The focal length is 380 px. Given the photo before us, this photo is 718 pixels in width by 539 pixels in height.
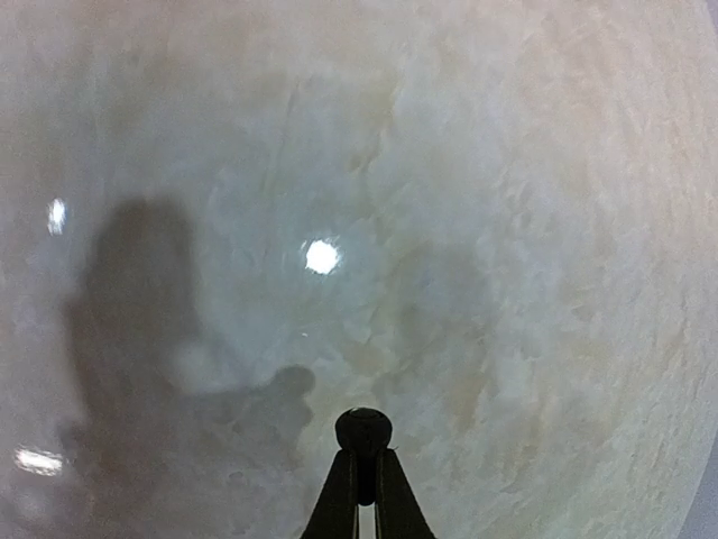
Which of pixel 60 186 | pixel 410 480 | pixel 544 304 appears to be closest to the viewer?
pixel 60 186

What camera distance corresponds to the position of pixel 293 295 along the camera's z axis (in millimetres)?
147

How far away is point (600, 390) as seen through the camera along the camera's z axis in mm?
207

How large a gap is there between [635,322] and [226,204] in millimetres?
261

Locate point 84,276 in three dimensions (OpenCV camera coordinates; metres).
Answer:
(-0.106, 0.003, 0.121)

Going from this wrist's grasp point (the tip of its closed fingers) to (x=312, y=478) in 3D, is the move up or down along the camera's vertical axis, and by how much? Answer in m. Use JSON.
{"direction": "down", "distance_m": 0.040}

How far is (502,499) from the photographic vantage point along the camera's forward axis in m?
0.184

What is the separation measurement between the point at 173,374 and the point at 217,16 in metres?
0.150

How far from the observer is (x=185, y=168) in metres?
0.133

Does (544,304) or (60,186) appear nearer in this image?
(60,186)

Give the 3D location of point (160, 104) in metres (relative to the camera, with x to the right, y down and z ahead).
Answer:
(-0.079, -0.064, 0.128)

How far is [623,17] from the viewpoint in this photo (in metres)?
0.221

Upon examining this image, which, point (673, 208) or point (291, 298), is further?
point (673, 208)

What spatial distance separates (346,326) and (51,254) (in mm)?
125

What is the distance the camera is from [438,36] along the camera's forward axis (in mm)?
165

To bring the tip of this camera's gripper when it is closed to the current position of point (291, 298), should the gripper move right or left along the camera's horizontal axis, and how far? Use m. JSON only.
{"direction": "left", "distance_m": 0.028}

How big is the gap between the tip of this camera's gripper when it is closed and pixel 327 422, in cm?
6.2

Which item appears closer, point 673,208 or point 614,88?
point 614,88

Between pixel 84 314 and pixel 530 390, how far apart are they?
0.214 meters

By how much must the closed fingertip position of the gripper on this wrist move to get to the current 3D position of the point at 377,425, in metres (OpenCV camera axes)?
(0.003, -0.011, 0.002)

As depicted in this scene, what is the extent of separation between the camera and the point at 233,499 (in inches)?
5.50

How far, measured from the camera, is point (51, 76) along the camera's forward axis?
11.1cm

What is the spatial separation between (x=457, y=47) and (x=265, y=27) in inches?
3.74

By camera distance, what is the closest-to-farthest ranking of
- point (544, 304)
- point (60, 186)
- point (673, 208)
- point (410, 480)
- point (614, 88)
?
point (60, 186) → point (410, 480) → point (544, 304) → point (614, 88) → point (673, 208)

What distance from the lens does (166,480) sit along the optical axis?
5.15 inches

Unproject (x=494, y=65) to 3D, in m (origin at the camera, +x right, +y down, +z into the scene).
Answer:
(0.071, -0.107, 0.175)

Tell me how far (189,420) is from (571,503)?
252 millimetres
